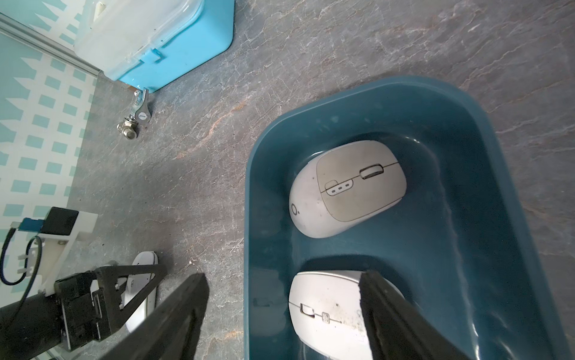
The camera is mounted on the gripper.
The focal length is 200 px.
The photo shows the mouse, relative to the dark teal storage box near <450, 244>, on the left.
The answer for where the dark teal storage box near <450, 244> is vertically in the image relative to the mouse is down.
